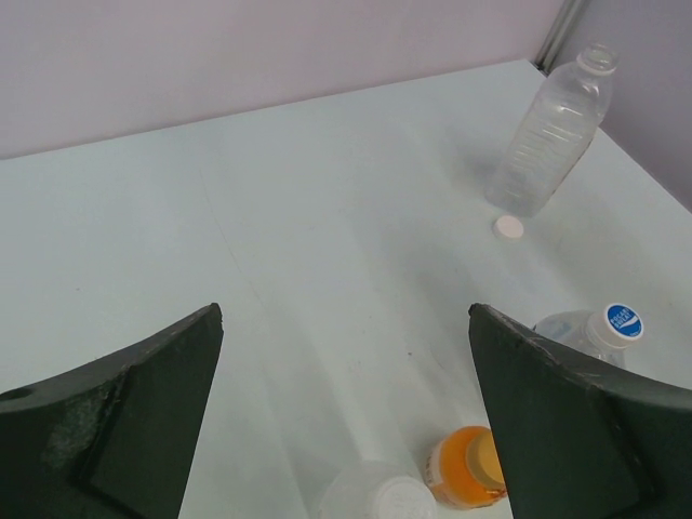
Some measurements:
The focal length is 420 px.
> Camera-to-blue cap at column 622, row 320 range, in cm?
29.8 centimetres
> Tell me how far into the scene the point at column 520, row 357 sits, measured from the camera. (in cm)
10.4 centimetres
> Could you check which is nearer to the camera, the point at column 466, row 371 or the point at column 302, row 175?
the point at column 466, row 371
